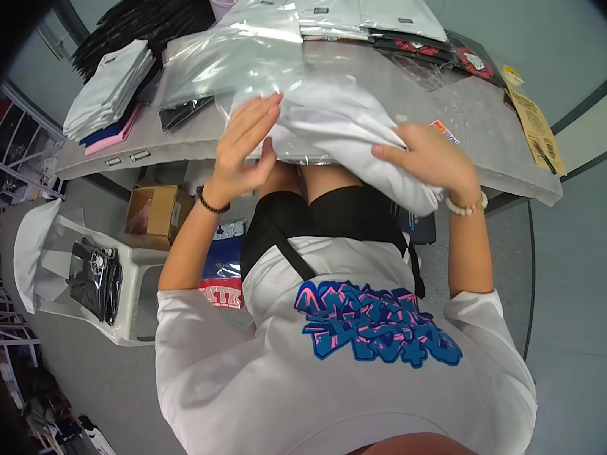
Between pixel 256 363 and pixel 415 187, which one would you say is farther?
pixel 415 187

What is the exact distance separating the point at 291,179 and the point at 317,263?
0.258 meters

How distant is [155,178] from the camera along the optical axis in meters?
1.088

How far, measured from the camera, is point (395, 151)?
24.4 centimetres

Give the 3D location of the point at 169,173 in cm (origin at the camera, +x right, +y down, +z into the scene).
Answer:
(-75.9, -30.9, 112.9)

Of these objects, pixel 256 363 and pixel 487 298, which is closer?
pixel 256 363

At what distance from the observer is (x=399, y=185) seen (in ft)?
0.911

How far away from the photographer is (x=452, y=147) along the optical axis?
202mm

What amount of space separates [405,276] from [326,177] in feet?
0.928

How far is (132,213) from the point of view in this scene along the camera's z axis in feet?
3.171

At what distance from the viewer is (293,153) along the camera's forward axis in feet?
1.282

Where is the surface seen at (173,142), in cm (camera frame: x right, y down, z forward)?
(-29.5, -19.4, 44.1)

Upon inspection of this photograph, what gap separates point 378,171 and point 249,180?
0.163 m

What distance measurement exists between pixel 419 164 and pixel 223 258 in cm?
91.6

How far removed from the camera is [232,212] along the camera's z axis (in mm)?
1085

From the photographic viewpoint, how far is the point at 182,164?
1.165 m

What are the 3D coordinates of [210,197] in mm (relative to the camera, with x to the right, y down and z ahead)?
(-121, -39, 285)

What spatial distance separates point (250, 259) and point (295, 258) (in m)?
0.139

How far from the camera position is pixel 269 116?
194mm

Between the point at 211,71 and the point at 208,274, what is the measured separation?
0.798 metres
